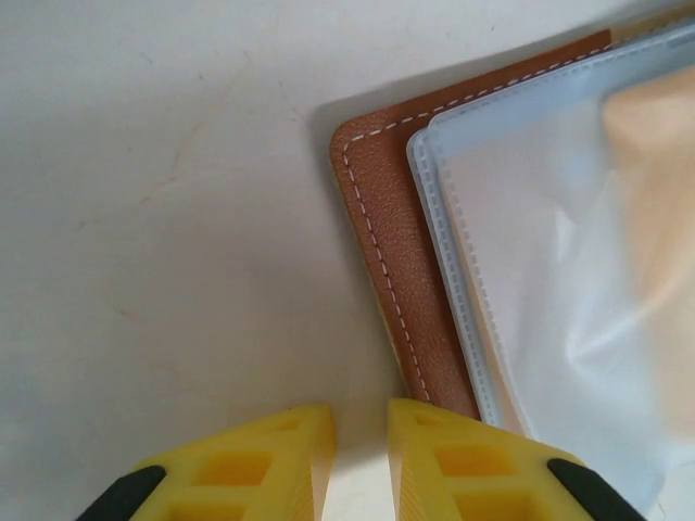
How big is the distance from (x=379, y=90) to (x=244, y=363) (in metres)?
0.057

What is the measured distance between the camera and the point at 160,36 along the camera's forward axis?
6.5cm

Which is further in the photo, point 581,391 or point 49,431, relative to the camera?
point 581,391

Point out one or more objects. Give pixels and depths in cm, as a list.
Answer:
- tan credit card (657, 141): 8.6 cm

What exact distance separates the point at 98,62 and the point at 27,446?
0.070 metres

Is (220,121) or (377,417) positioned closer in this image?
(220,121)

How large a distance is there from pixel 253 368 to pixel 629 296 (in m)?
0.085

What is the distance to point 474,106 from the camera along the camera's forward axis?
0.078 m

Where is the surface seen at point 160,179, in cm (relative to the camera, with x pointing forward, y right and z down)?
(7.1, -3.1, -1.3)

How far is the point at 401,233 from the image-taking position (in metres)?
0.081

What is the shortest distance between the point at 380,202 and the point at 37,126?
0.056 m

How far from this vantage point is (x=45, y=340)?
7.4 centimetres

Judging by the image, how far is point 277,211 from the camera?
0.077 m

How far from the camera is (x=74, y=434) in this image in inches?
3.15

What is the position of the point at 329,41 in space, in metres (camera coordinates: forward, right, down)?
(0.071, -0.003, -0.036)

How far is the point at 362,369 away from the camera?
0.294 feet

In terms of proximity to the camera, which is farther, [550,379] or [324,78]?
[550,379]

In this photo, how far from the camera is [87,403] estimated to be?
0.259 ft
